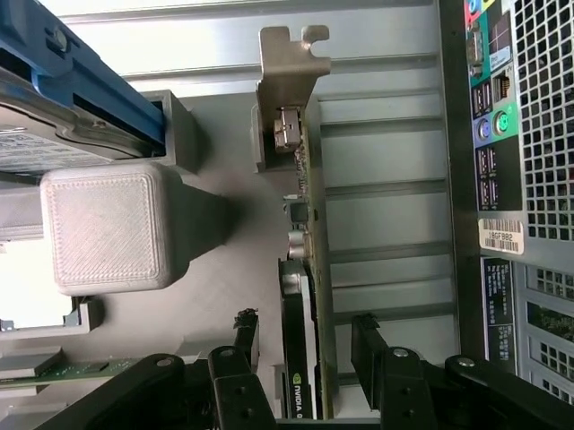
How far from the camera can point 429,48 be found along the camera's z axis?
0.220 meters

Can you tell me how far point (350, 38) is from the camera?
22.0cm

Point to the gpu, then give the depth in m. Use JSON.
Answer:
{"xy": [300, 296], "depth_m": 0.142}

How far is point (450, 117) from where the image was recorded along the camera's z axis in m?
0.204

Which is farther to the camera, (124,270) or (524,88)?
(524,88)

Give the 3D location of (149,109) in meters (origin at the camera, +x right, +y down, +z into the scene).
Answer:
(-0.062, -0.049, 0.158)

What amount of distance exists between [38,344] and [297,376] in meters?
0.169

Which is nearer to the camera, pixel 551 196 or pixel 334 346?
pixel 551 196

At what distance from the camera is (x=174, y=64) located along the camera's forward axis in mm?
220

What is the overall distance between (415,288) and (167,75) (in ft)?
0.676

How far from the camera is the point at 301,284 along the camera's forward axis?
14.3 cm

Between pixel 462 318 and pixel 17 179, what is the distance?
268 mm

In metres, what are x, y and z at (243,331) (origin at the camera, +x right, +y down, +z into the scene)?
(-0.016, 0.041, 0.130)

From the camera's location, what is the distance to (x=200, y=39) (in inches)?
8.63

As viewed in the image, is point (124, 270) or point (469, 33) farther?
point (469, 33)

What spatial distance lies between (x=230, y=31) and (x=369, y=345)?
0.199 metres

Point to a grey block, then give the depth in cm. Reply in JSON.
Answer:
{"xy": [112, 223], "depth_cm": 7.5}

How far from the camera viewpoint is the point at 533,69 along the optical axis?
0.157 m

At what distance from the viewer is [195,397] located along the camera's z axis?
0.318 feet
